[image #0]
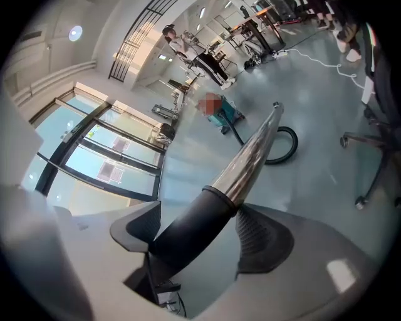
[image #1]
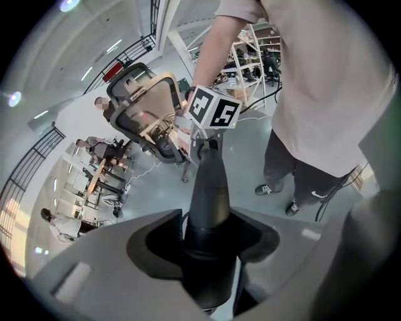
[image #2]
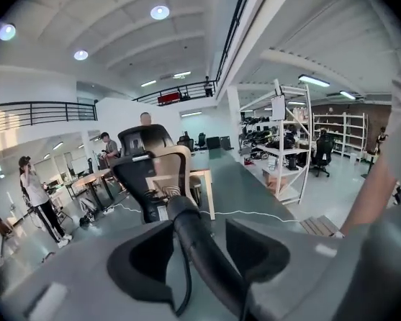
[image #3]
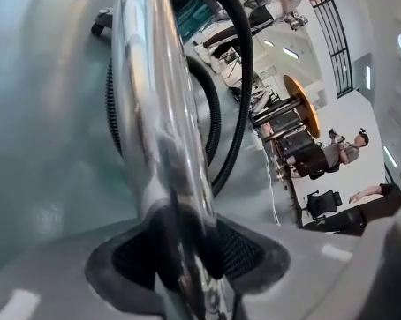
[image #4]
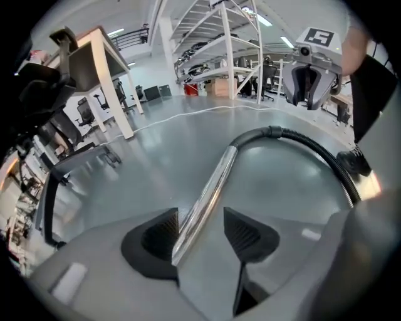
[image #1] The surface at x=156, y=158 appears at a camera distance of 2.0 m.
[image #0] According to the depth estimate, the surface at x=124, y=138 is 2.3 m from the camera.
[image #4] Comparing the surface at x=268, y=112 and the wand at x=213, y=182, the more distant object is the surface at x=268, y=112.
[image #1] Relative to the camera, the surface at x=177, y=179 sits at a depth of 1.4 m.
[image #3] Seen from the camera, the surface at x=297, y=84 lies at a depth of 1.2 m.
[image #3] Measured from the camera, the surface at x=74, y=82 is 0.2 m away.
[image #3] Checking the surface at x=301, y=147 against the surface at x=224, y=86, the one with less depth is the surface at x=224, y=86.
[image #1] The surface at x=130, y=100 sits 0.4 m from the camera.
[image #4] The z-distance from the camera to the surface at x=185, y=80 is 1.5 m.
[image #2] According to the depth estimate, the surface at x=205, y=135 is 6.6 m from the camera.
